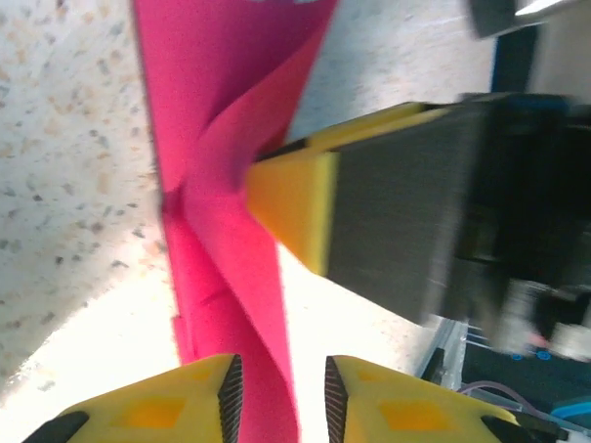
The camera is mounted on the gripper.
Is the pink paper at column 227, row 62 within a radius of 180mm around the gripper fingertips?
yes

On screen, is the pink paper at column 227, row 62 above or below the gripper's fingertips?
above

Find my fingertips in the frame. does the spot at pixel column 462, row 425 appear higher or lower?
lower

